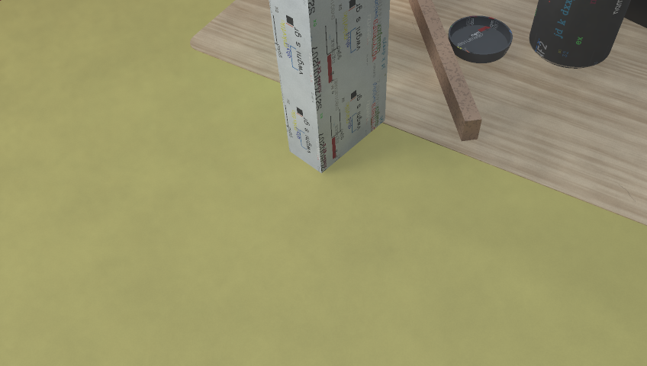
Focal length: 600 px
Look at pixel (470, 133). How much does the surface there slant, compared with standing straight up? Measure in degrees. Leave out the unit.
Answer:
0
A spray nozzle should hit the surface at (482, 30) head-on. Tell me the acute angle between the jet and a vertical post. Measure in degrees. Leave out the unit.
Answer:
0
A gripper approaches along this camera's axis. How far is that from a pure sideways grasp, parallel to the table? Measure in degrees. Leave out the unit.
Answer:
51
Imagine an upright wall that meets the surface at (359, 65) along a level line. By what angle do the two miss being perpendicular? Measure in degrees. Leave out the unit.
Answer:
90
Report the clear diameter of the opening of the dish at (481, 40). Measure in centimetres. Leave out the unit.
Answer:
5.0
